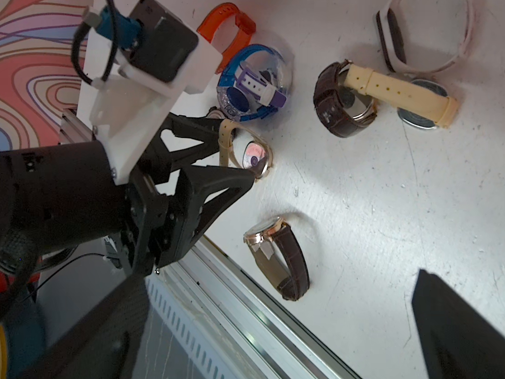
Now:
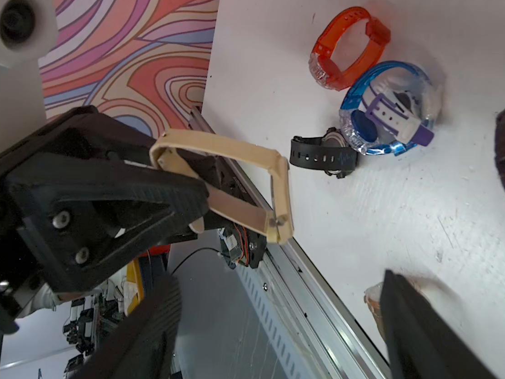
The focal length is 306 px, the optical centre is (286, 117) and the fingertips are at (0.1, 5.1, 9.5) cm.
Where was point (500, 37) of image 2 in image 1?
[323, 26]
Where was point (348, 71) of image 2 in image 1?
[223, 55]
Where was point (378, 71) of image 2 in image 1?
[246, 54]
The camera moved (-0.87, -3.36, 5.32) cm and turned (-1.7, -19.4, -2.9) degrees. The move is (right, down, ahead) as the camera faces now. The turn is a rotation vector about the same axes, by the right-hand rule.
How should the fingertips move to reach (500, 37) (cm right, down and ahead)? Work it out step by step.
Same point in image 1: (323, 26)
Lens distortion: small
With the camera's turn undone = (323, 26) rotated by (1.7, 19.4, 2.9) degrees = (444, 10)
Disparity in x = 444 − 500 = -56 px
Pixels from centre = 444 − 286 = 158 px
Depth = (focal length × move right − pixels from centre × move ahead) ÷ disparity = (306 × (-0.87) − 158 × 5.32) ÷ (-56) = (-266.22 − 840.56) ÷ (-56) = -1106.78 ÷ (-56) = 19.8 cm
Right of the camera ≈ 13.9 cm
Down from the camera ≈ -4.8 cm
Offset = (right, down, depth) − fingertips = (13.9, -4.8, 19.8) − (0.1, 5.1, 9.5) = (13.8, -9.9, 10.3) cm
If I closed now, would that point be between the fingertips? no
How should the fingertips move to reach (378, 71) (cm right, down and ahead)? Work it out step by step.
Same point in image 1: (246, 54)
Lens distortion: small, but non-square pixels can throw off triangulation
Depth ≈ 24.5 cm
Right of the camera ≈ 7.4 cm
Down from the camera ≈ -3.4 cm
Offset = (right, down, depth) − fingertips = (7.4, -3.4, 24.5) − (0.1, 5.1, 9.5) = (7.3, -8.5, 15.0) cm
If I closed now, would that point be between the fingertips? no
